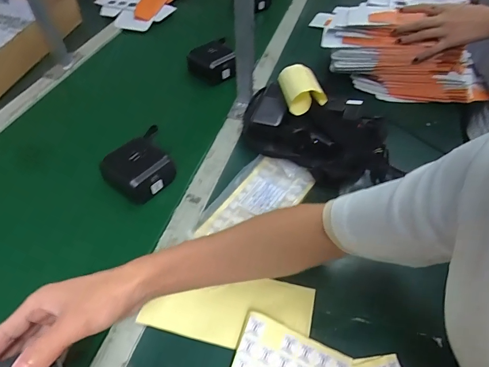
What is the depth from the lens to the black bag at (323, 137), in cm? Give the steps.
Opposite edges: (243, 118), (404, 173)
True size parallel to the image plane ≈ 29.7 cm
Apparent size = √((404 - 243)² + (173 - 118)²) = 170 px
Focal length ≈ 350 px
Depth = focal length × true size / apparent size = 350 × 29.7 / 170 = 61.1 cm
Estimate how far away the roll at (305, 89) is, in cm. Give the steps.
Opposite edges: (286, 67), (306, 112)
True size parallel to the image plane ≈ 9.0 cm
Apparent size = √((306 - 286)² + (112 - 67)²) = 49 px
Depth = focal length × true size / apparent size = 350 × 9.0 / 49 = 64.3 cm
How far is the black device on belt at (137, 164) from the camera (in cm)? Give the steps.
Opposite edges: (112, 187), (166, 152)
True size parallel to the image plane ≈ 10.3 cm
Apparent size = √((166 - 112)² + (187 - 152)²) = 64 px
Depth = focal length × true size / apparent size = 350 × 10.3 / 64 = 56.3 cm
